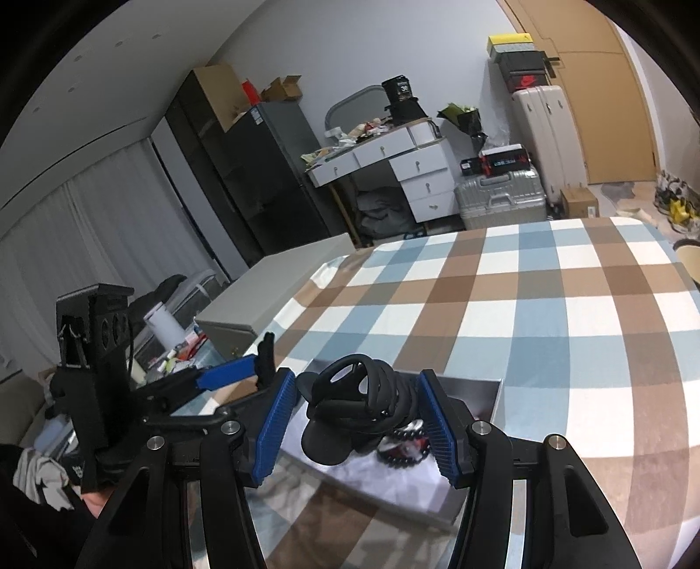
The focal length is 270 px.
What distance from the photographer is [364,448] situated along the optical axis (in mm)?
214

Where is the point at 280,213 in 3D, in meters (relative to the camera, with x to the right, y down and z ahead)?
(-0.655, -0.770, 2.134)

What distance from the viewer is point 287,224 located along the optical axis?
85.72 inches

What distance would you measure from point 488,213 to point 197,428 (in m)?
1.412

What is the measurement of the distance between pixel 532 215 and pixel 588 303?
45.17 inches

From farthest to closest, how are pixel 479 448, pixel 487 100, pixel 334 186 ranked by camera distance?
pixel 334 186
pixel 487 100
pixel 479 448

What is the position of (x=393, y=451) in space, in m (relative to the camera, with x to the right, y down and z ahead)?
(0.028, 0.117, 0.190)

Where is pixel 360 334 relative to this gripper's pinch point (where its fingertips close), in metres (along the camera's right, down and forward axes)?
(0.003, 0.005, 0.249)

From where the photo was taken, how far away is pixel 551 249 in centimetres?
32.4

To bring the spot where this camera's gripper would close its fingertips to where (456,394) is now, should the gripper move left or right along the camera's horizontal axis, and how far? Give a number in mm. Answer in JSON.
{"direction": "right", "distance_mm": 71}

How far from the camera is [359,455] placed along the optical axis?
0.717ft

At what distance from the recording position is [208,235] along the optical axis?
2.789 metres

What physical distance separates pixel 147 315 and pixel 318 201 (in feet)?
4.786

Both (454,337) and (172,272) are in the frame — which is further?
(172,272)

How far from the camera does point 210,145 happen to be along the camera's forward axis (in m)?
1.982

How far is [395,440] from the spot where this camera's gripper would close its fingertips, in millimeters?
90

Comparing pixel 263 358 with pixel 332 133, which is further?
pixel 332 133

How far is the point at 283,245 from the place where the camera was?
2.386 meters

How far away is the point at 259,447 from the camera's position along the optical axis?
0.068 meters

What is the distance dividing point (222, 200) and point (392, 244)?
8.174ft

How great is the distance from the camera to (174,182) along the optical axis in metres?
2.440

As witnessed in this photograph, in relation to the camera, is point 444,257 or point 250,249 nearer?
point 444,257

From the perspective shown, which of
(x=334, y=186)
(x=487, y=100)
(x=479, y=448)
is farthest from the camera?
(x=334, y=186)

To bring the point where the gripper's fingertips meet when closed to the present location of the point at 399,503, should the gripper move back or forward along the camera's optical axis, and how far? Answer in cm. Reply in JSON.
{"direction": "forward", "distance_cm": 3.6}

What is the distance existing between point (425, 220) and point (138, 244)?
3214mm

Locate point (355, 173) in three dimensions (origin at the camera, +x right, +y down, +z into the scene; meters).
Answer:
(-0.017, -1.086, 2.067)

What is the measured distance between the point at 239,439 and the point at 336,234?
213.1 cm
